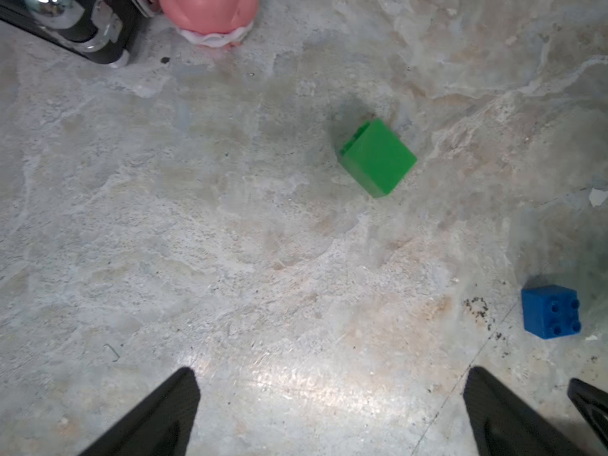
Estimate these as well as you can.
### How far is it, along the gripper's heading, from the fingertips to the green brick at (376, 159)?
11.9 centimetres

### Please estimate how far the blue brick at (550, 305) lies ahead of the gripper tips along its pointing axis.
9.8 centimetres

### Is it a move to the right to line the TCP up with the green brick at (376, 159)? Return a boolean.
true

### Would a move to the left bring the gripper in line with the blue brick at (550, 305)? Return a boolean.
false

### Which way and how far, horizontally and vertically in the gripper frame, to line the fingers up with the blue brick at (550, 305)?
right 16.5 centimetres / down 6.5 centimetres

